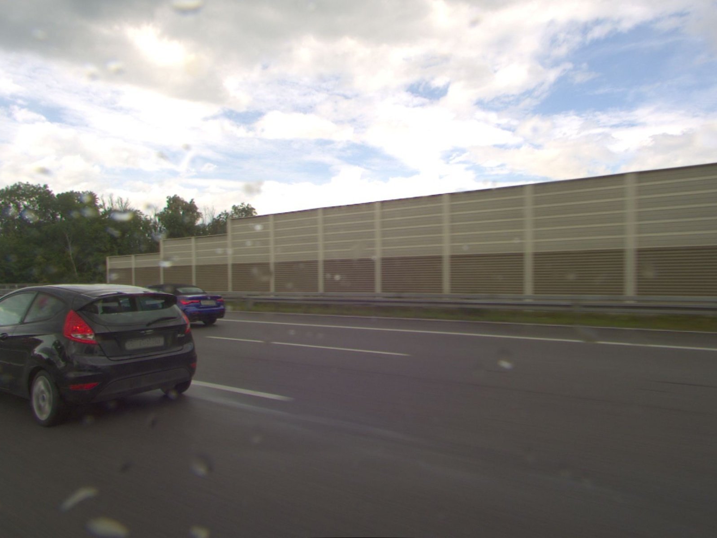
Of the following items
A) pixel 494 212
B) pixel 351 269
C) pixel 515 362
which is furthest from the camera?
pixel 351 269

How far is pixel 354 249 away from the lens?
25.5 meters

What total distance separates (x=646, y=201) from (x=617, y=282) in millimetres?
3314

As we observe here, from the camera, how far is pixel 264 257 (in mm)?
29385

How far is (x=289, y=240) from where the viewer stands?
92.5 feet

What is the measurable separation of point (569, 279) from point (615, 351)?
11.0m

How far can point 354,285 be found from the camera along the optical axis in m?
25.3

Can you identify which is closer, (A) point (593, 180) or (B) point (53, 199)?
(A) point (593, 180)

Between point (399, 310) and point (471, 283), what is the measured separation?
3801 mm

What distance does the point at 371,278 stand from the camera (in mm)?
24702

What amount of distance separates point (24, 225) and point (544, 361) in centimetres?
8944

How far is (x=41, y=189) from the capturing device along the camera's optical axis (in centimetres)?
7884

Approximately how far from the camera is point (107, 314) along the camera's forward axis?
182 inches

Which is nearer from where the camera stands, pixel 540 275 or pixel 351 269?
pixel 540 275

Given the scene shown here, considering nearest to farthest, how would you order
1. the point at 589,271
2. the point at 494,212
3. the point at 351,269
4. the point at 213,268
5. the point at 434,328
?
1. the point at 434,328
2. the point at 589,271
3. the point at 494,212
4. the point at 351,269
5. the point at 213,268

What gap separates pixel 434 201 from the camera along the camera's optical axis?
2282cm

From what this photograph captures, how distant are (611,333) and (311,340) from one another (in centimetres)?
829

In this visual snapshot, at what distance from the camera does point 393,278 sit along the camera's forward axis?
943 inches

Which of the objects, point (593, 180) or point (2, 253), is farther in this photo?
point (2, 253)

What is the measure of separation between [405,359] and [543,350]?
3213 millimetres

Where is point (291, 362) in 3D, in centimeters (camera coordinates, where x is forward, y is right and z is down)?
(799, -122, 164)

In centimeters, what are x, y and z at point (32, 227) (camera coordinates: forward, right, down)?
(6870, -5061, -614)

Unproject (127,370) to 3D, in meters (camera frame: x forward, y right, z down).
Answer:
(3.79, -1.99, 0.84)
